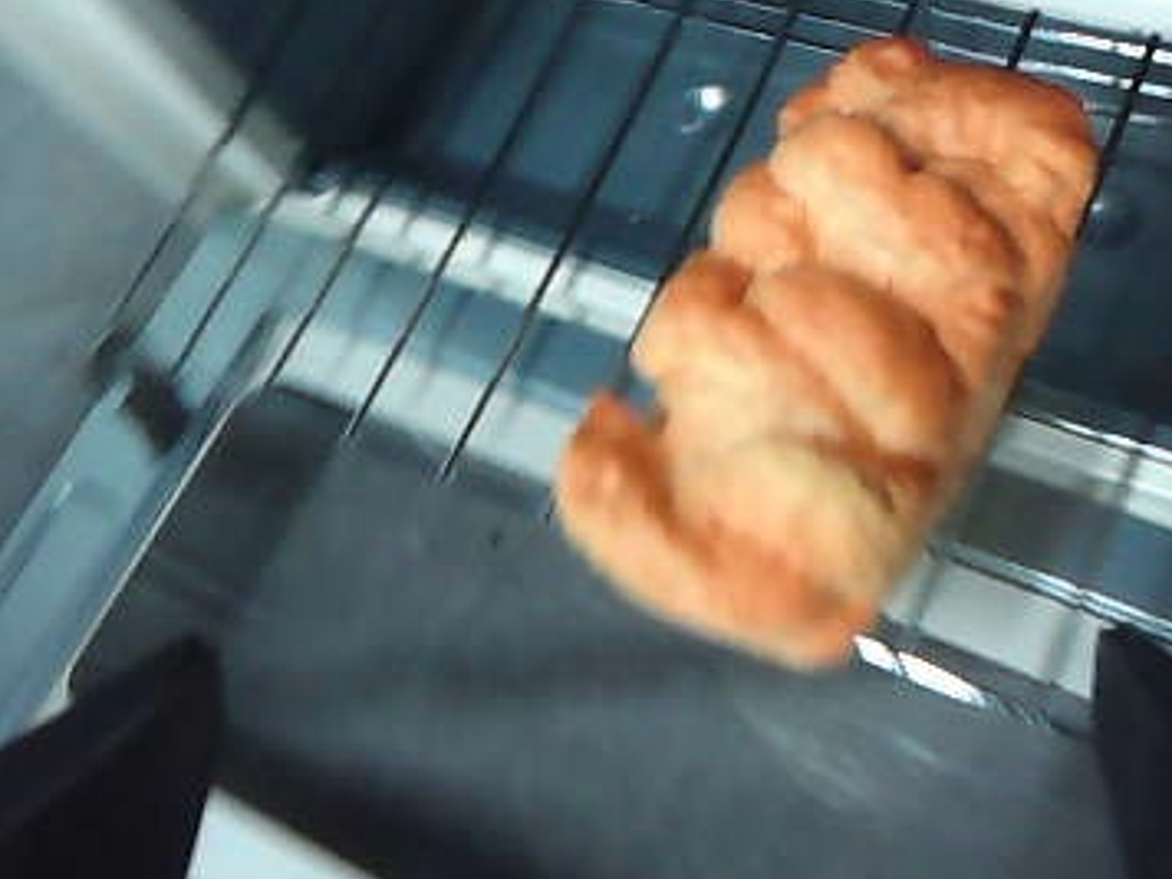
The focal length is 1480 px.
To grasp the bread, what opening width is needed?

2.0 inches

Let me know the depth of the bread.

8.4 inches

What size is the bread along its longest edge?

3.8 inches

